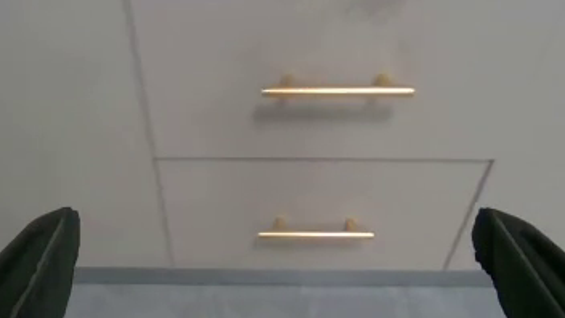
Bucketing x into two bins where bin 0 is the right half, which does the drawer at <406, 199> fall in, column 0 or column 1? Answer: Column 0
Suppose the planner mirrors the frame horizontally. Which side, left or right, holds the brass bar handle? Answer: Left
